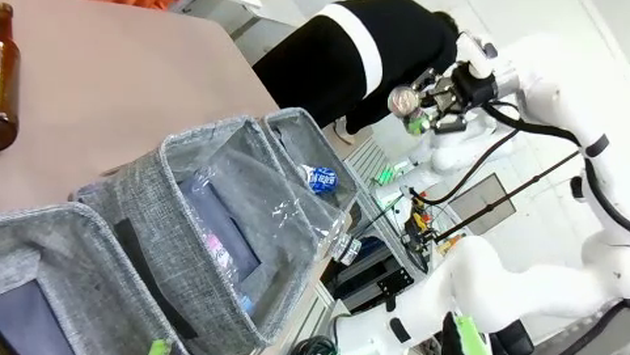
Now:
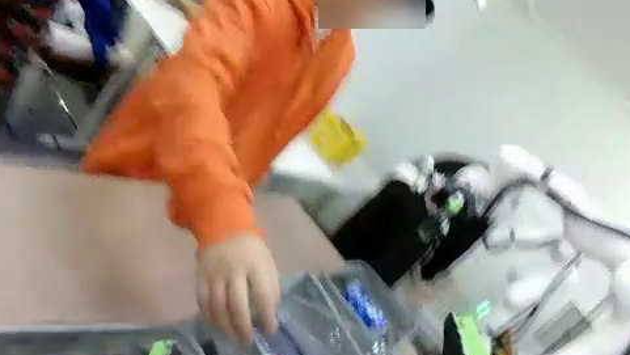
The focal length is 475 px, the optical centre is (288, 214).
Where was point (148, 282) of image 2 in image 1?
[40, 132]
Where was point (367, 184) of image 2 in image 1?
[292, 22]
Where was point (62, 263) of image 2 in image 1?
out of view
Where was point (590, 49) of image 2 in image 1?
out of view
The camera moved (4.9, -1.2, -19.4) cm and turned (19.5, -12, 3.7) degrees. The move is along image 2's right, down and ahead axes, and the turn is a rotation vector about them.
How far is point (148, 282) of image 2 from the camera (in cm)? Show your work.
Match in image 1: (40, 132)
Lens distortion: too large to triangulate
Depth ≈ 68.6 cm
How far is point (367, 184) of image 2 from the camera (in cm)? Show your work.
Match in image 1: (292, 22)
Lens distortion: too large to triangulate
Depth ≈ 278.8 cm
